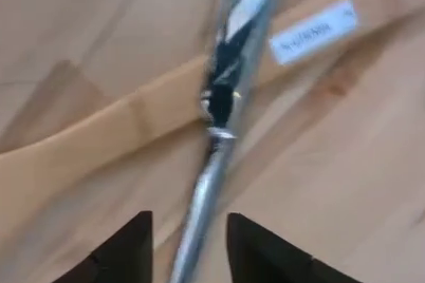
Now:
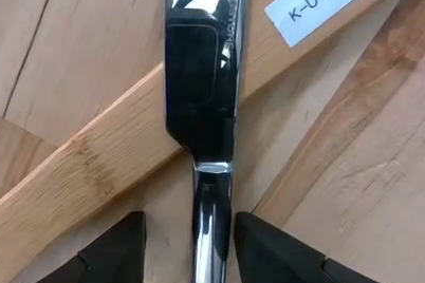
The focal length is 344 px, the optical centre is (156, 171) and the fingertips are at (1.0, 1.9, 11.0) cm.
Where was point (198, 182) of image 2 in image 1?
[210, 138]
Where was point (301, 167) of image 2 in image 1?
[269, 144]
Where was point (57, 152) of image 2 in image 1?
[119, 102]
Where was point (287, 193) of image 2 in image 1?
[259, 158]
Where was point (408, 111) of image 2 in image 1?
[335, 120]
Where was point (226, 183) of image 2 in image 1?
[228, 144]
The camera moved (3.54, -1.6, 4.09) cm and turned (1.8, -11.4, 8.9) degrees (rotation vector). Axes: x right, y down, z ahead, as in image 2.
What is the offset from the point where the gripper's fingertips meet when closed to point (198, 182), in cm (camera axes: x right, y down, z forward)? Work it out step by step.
In image 1: (210, 138)
Lens distortion: small
Corrected for the turn = (210, 138) rotated by (-1.8, 11.4, -8.9) degrees = (277, 134)
Shift in x = 277 - 198 = 79 px
Pixels from centre = 277 - 156 = 121 px
Depth = (focal length * move right - pixels from centre * move ahead) / shift = (344 * 3.54 - 121 * 4.09) / 79 = (1217.76 - 494.89) / 79 = 722.87 / 79 = 9.2 cm
Right of the camera = (x - centre x) * depth / focal length = (198 - 156) * 9.2 / 344 = 1.1 cm
Down from the camera = (y - centre y) * depth / focal length = (182 - 171) * 9.2 / 344 = 0.3 cm
From the fingertips = (right, down, depth) - fingertips = (1.1, 0.3, 9.2) - (1.0, 1.9, 11.0) = (0.1, -1.6, -1.8) cm
If I closed now, would that point be between the fingertips? no
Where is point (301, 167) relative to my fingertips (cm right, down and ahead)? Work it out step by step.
In image 1: (269, 144)
Lens distortion: small
Corrected for the turn = (269, 144) rotated by (-1.8, 11.4, -8.9) degrees = (345, 129)
Shift in x = 345 - 301 = 44 px
Pixels from centre = 345 - 156 = 189 px
Depth = (focal length * move right - pixels from centre * move ahead) / shift = (344 * 3.54 - 189 * 4.09) / 44 = (1217.76 - 773.01) / 44 = 444.75 / 44 = 10.1 cm
Right of the camera = (x - centre x) * depth / focal length = (301 - 156) * 10.1 / 344 = 4.3 cm
Down from the camera = (y - centre y) * depth / focal length = (167 - 171) * 10.1 / 344 = -0.1 cm
From the fingertips = (right, down, depth) - fingertips = (4.3, -0.1, 10.1) - (1.0, 1.9, 11.0) = (3.3, -2.0, -0.9) cm
If I closed now, would that point be between the fingertips? no
